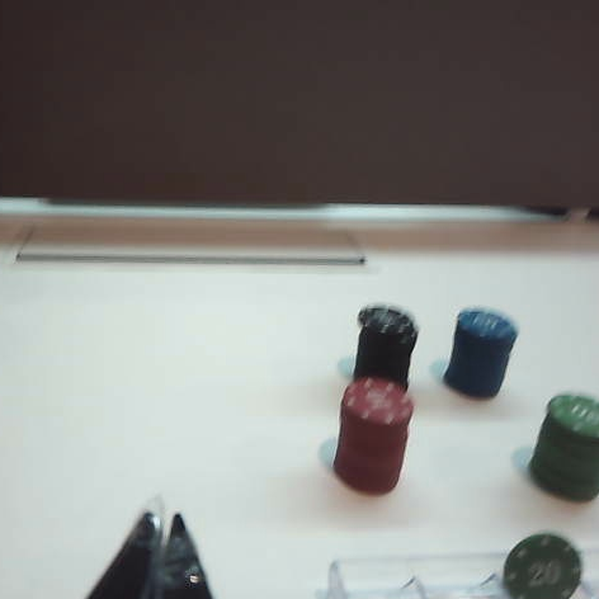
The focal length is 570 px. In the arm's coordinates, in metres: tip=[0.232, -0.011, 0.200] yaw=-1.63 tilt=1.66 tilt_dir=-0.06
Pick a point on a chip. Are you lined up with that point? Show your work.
Chip: pixel (542, 572)
Where the gripper would land if lowered vertically: below the picture
Offset right in the picture ≈ 0.161 m
Offset up in the picture ≈ 0.127 m
Picture right, in the arm's axes = (cos(yaw), sin(yaw)) = (cos(-1.63), sin(-1.63)) = (-0.059, -0.998)
Picture up, in the arm's axes = (-sin(yaw), cos(yaw)) = (0.998, -0.059)
Move = offset right × picture right + offset up × picture up = 0.161 × (-0.059, -0.998) + 0.127 × (0.998, -0.059) = (0.117, -0.168) m
New position = tip + move = (0.232, -0.011) + (0.117, -0.168) = (0.349, -0.179) m
Distance to move = √(0.117² + (-0.168)²) = 0.205 m
Lined up (within 0.02 m)? 0.205 ≥ 0.02, so no
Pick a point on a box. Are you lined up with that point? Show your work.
Box: pixel (409, 588)
Where the gripper would land if lowered vertically: below the picture
Offset right in the picture ≈ 0.102 m
Offset up in the picture ≈ 0.133 m
Picture right, in the arm's axes = (cos(yaw), sin(yaw)) = (cos(-1.63), sin(-1.63)) = (-0.059, -0.998)
Picture up, in the arm's axes = (-sin(yaw), cos(yaw)) = (0.998, -0.059)
Move = offset right × picture right + offset up × picture up = 0.102 × (-0.059, -0.998) + 0.133 × (0.998, -0.059) = (0.127, -0.110) m
New position = tip + move = (0.232, -0.011) + (0.127, -0.110) = (0.359, -0.121) m
Distance to move = √(0.127² + (-0.110)²) = 0.168 m
Lined up (within 0.02 m)? 0.168 ≥ 0.02, so no
